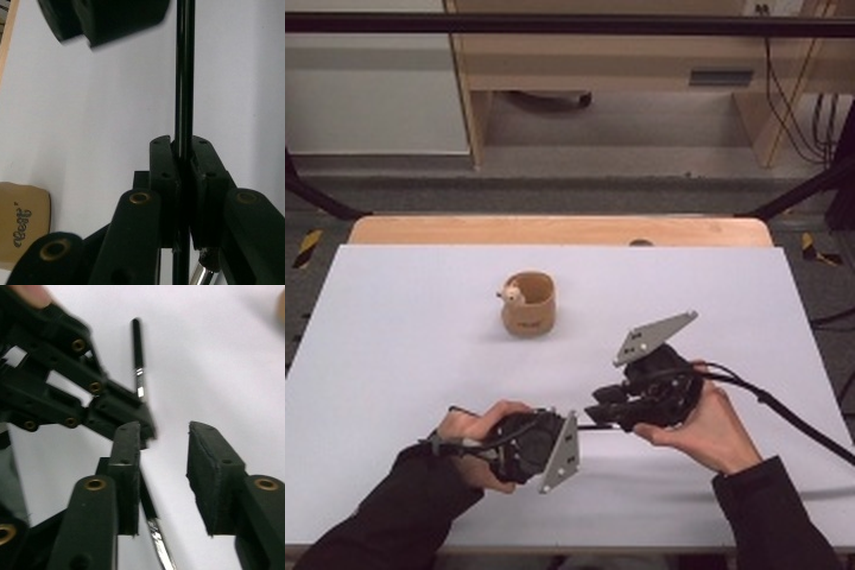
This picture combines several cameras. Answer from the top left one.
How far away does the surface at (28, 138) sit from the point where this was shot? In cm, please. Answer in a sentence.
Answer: Seen from the camera, the surface at (28, 138) lies at a depth of 32.5 centimeters.
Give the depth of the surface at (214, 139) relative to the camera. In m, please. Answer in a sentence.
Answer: The distance from the camera to the surface at (214, 139) is 0.175 meters.
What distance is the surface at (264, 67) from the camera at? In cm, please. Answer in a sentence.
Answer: The surface at (264, 67) has a depth from the camera of 16.4 centimeters.
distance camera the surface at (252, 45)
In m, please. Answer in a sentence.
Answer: The depth of the surface at (252, 45) is 0.172 meters.
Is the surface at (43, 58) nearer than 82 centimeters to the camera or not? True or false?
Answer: True
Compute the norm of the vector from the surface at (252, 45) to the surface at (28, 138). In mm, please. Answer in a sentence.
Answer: Between the surface at (252, 45) and the surface at (28, 138), the distance is 272 millimeters.
